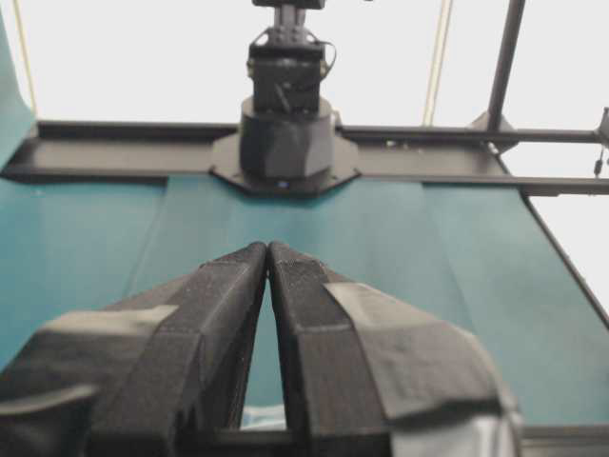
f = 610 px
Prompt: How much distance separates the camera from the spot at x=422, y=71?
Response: 130.6 cm

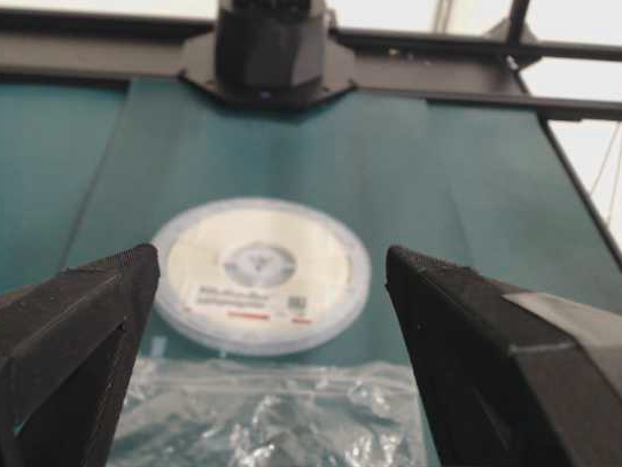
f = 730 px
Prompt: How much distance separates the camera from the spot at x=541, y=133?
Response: 78.7 cm

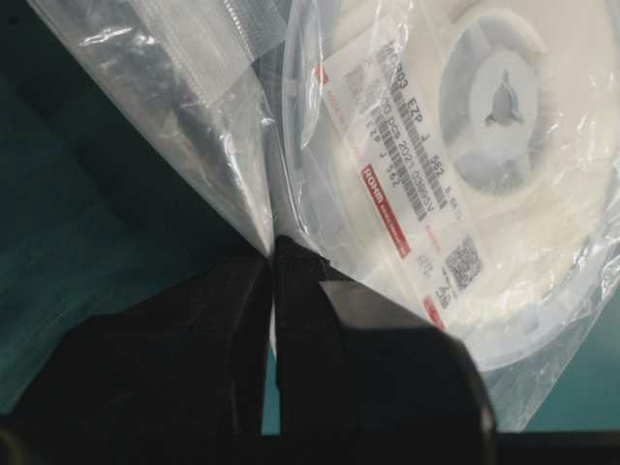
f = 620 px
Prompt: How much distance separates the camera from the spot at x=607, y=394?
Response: 27.9 cm

